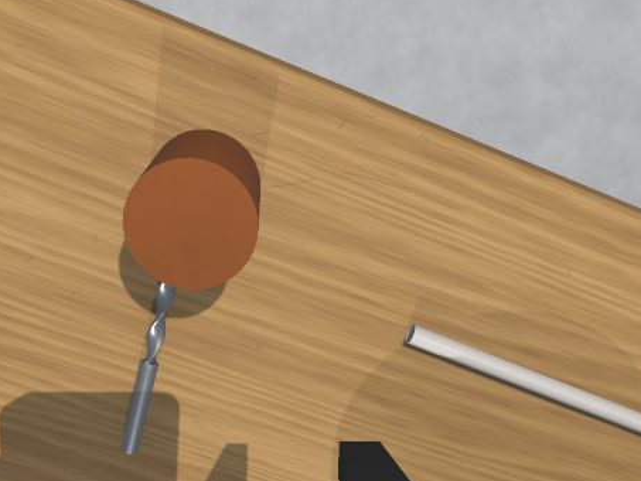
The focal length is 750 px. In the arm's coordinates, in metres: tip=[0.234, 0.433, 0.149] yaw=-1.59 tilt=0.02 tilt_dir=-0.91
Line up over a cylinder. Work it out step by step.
Cylinder: at (194, 211)
Where the gripper would land: (207, 253)
Gap right in the picture ≈ 0.002 m
Gap up in the picture ≈ 0.026 m
Picture right, in the arm's axes = (cos(yaw), sin(yaw)) = (cos(-1.59), sin(-1.59)) = (-0.019, -1.000)
Picture up, in the arm's axes = (-sin(yaw), cos(yaw)) = (1.000, -0.019)
Move = gap right * picture right + gap up * picture up = 0.002 * (-0.019, -1.000) + 0.026 * (1.000, -0.019) = (0.026, -0.002) m
New position = tip + move = (0.234, 0.433) + (0.026, -0.002) = (0.260, 0.431) m
Length of the move = sqrt(0.026^2 + (-0.002)^2) = 0.026 m
Already lined up (within 0.02 m)? 0.026 >= 0.02, so no
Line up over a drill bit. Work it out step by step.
Drill bit: at (147, 372)
Where the gripper would land: (207, 253)
Gap right in the picture ≈ -0.020 m
Gap up in the picture ≈ -0.038 m
Picture right, in the arm's axes = (cos(yaw), sin(yaw)) = (cos(-1.59), sin(-1.59)) = (-0.019, -1.000)
Picture up, in the arm's axes = (-sin(yaw), cos(yaw)) = (1.000, -0.019)
Move = gap right * picture right + gap up * picture up = -0.020 * (-0.019, -1.000) + (-0.038) * (1.000, -0.019) = (-0.038, 0.021) m
New position = tip + move = (0.234, 0.433) + (-0.038, 0.021) = (0.196, 0.454) m
Length of the move = sqrt((-0.038)^2 + 0.021^2) = 0.043 m
Already lined up (within 0.02 m)? 0.043 >= 0.02, so no
